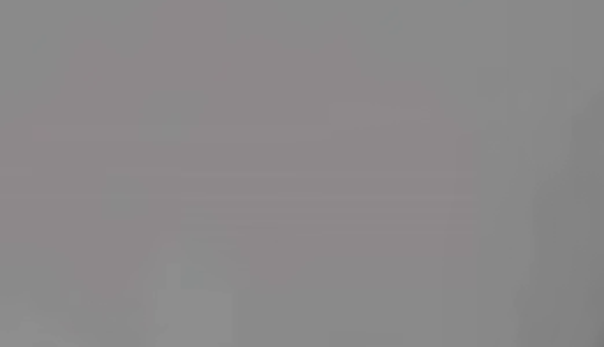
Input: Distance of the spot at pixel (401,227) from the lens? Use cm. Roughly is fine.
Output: 65
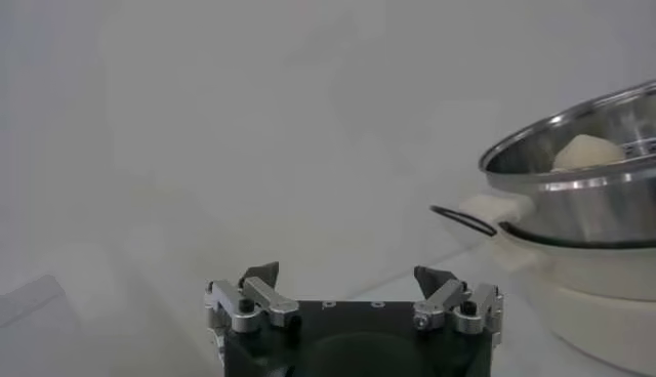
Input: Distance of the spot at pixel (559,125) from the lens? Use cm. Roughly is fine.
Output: 46
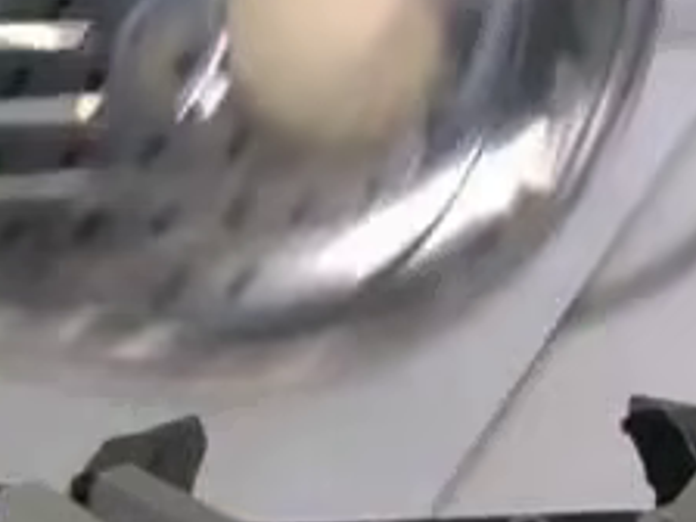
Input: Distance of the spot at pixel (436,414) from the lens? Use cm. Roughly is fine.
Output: 57
